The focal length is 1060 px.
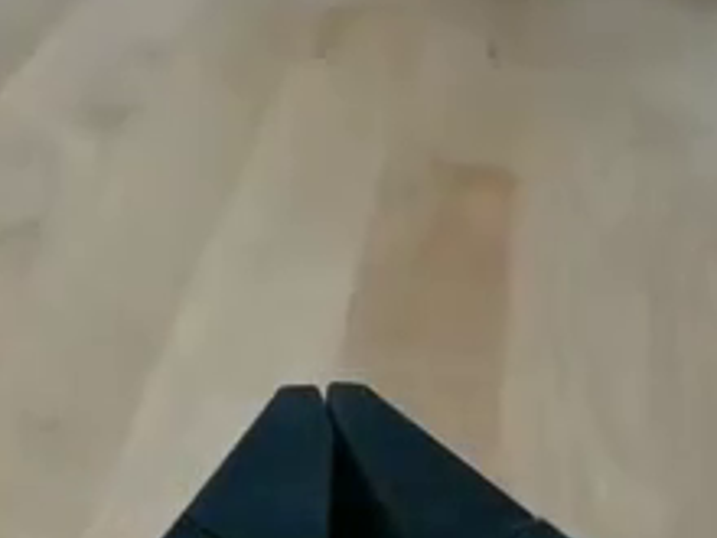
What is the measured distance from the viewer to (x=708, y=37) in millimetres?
527

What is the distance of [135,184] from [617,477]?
171 millimetres

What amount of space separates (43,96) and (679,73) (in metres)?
0.283

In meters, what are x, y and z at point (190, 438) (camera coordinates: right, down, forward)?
(-0.043, 0.043, 0.264)

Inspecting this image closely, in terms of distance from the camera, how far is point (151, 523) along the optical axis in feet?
0.795

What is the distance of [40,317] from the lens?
284 mm

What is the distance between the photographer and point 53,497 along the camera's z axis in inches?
9.49

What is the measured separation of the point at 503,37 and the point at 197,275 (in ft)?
0.749

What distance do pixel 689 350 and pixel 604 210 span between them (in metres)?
0.070

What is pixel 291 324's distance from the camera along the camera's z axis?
12.05 inches

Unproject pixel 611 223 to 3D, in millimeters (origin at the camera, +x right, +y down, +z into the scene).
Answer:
(86, -16, 383)

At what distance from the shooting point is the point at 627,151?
425 millimetres

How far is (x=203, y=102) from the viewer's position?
15.26 inches

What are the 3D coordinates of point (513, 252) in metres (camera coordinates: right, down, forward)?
(0.049, -0.005, 0.356)

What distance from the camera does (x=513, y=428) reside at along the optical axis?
294 millimetres

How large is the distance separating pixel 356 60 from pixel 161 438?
222mm

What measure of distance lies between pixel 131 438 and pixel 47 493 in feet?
0.087

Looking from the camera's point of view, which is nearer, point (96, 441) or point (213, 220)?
point (96, 441)

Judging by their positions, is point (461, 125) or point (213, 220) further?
point (461, 125)

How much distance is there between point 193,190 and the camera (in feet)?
1.132

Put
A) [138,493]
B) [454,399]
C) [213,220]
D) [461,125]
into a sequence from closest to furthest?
[138,493]
[454,399]
[213,220]
[461,125]

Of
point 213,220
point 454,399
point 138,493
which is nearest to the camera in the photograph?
point 138,493
